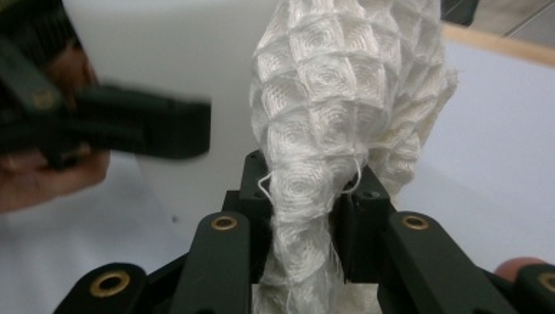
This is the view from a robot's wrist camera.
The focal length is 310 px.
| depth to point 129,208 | 9.3 in. |
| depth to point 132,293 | 2.1 in. |
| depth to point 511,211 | 8.0 in. |
